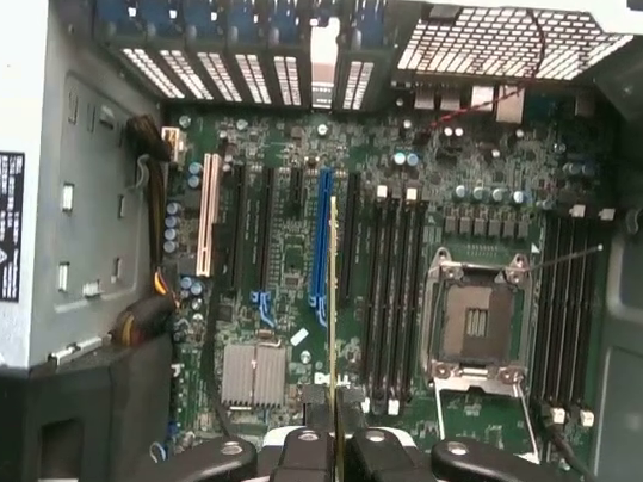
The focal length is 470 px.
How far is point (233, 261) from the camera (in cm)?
33.8
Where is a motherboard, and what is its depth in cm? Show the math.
Pixel: (468, 283)
Opposite edges: (166, 266), (603, 278)
Size in pixels = √((603 − 166)² + (278 − 266)²) = 437 px
Physical size ≈ 31.7 cm
Depth = focal length × physical size ÷ size in pixels = 470 × 31.7 ÷ 437 = 34.1 cm
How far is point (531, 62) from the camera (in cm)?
27.8
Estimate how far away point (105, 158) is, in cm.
26.2
